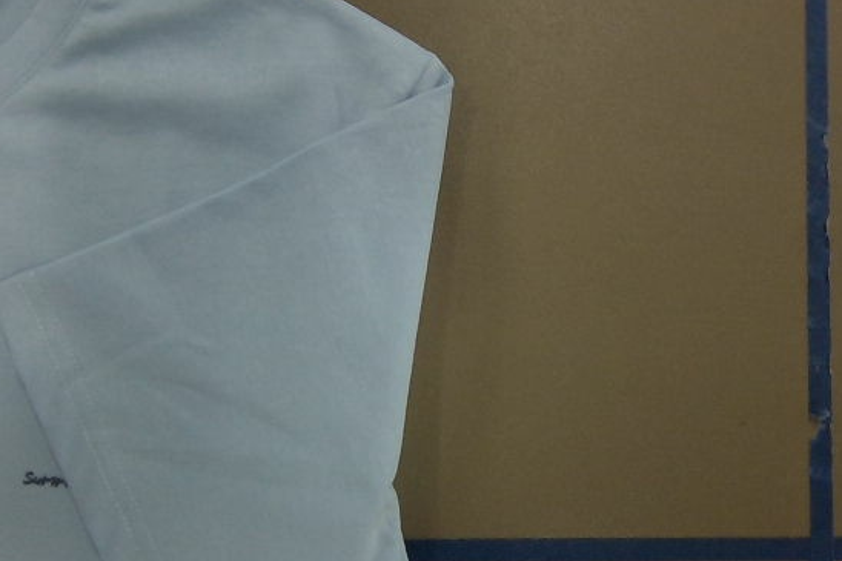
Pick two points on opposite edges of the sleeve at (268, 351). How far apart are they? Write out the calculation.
Actual span ~ 15.7 cm
Edge pixels: (9, 351), (412, 351)
Span in the image = 412 - 9 = 403 px
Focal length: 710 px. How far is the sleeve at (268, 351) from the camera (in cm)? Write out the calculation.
Distance from the camera = focal length * actual span / span in the image = 710 * 15.7 / 403 = 27.7 cm
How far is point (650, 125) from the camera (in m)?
0.302
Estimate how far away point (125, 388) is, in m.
0.279
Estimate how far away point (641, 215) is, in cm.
30.0
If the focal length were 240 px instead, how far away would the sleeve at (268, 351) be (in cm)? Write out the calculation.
Distance from the camera = focal length * actual span / span in the image = 240 * 15.7 / 403 = 9.3 cm
